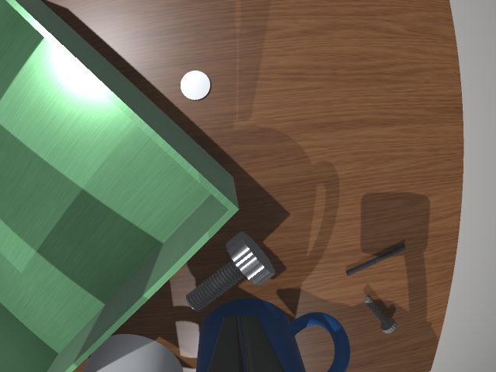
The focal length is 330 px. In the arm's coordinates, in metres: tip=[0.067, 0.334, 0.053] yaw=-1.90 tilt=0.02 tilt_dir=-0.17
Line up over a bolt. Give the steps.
Bolt: pixel (230, 274)
Where the gripper would land: (235, 268)
Gap right in the image ≈ -0.004 m
Gap up in the image ≈ -0.004 m
Image right, in the arm's axes = (cos(yaw), sin(yaw)) = (cos(-1.90), sin(-1.90)) = (-0.323, -0.946)
Image up, in the arm's axes = (-sin(yaw), cos(yaw)) = (0.946, -0.323)
Move = gap right · image right + gap up · image up = -0.004 · (-0.323, -0.946) + (-0.004) · (0.946, -0.323) = (-0.002, 0.005) m
New position = tip + move = (0.067, 0.334) + (-0.002, 0.005) = (0.065, 0.339) m
Distance to move = √((-0.002)² + 0.005²) = 0.005 m
Lined up before moving (within 0.02 m)? 0.005 < 0.02, so yes
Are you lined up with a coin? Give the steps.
Coin: pixel (195, 85)
Where the gripper would land: (235, 268)
Gap right in the image ≈ -0.027 m
Gap up in the image ≈ 0.124 m
Image right, in the arm's axes = (cos(yaw), sin(yaw)) = (cos(-1.90), sin(-1.90)) = (-0.323, -0.946)
Image up, in the arm's axes = (-sin(yaw), cos(yaw)) = (0.946, -0.323)
Move = gap right · image right + gap up · image up = -0.027 · (-0.323, -0.946) + 0.124 · (0.946, -0.323) = (0.126, -0.015) m
New position = tip + move = (0.067, 0.334) + (0.126, -0.015) = (0.193, 0.319) m
Distance to move = √(0.126² + (-0.015)²) = 0.127 m
Lined up (within 0.02 m)? 0.127 ≥ 0.02, so no
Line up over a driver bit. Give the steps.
Driver bit: pixel (375, 260)
Where the gripper would land: (235, 268)
Gap right in the image ≈ 0.113 m
Gap up in the image ≈ -0.007 m, after correcting for the viewing angle (in raw pixels, the point is above the landing spot)
Image right, in the arm's axes = (cos(yaw), sin(yaw)) = (cos(-1.90), sin(-1.90)) = (-0.323, -0.946)
Image up, in the arm's axes = (-sin(yaw), cos(yaw)) = (0.946, -0.323)
Move = gap right · image right + gap up · image up = 0.113 · (-0.323, -0.946) + (-0.007) · (0.946, -0.323) = (-0.043, -0.105) m
New position = tip + move = (0.067, 0.334) + (-0.043, -0.105) = (0.024, 0.229) m
Distance to move = √((-0.043)² + (-0.105)²) = 0.113 m
Lined up before moving (within 0.02 m)? 0.113 ≥ 0.02, so no
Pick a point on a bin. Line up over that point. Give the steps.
Bin: pixel (36, 189)
Where the gripper would land: (235, 268)
Gap right in the image ≈ -0.155 m
Gap up in the image ≈ 0.051 m
Image right, in the arm's axes = (cos(yaw), sin(yaw)) = (cos(-1.90), sin(-1.90)) = (-0.323, -0.946)
Image up, in the arm's axes = (-sin(yaw), cos(yaw)) = (0.946, -0.323)
Move = gap right · image right + gap up · image up = -0.155 · (-0.323, -0.946) + 0.051 · (0.946, -0.323) = (0.098, 0.130) m
New position = tip + move = (0.067, 0.334) + (0.098, 0.130) = (0.165, 0.464) m
Distance to move = √(0.098² + 0.130²) = 0.163 m
Lined up before moving (within 0.02 m)? 0.163 ≥ 0.02, so no
